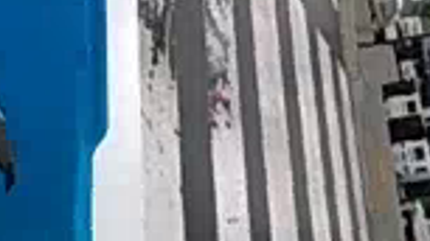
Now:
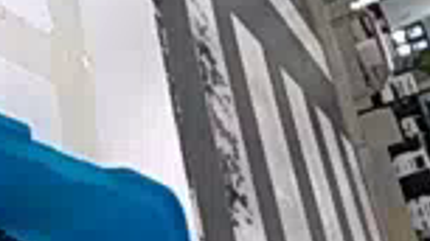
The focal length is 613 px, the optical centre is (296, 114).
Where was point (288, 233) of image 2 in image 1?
[266, 148]
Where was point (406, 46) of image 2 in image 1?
out of view
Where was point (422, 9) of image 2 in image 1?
out of view
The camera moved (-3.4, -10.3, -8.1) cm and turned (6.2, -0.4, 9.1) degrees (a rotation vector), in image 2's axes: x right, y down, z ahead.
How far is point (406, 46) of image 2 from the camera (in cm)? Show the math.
Match in image 1: out of view, so can't triangulate
Estimated depth ≈ 770.2 cm
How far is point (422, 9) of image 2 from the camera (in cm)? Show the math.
Match in image 1: out of view, so can't triangulate
Estimated depth ≈ 764.9 cm
